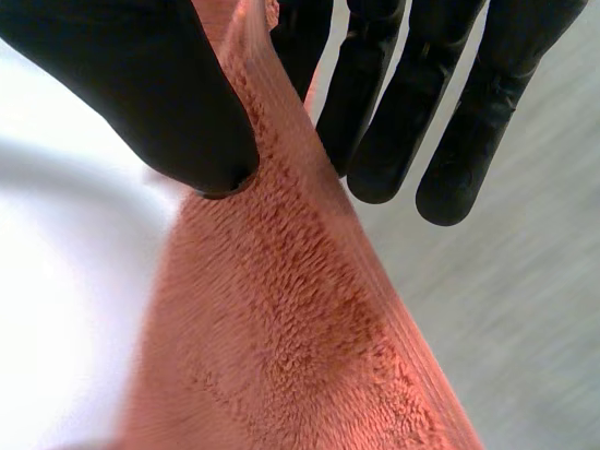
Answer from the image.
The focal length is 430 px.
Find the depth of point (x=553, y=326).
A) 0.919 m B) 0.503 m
B)
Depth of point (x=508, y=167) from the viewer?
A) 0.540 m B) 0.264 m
A)
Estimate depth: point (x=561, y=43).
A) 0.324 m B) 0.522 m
B)
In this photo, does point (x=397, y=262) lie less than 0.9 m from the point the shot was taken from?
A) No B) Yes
B)
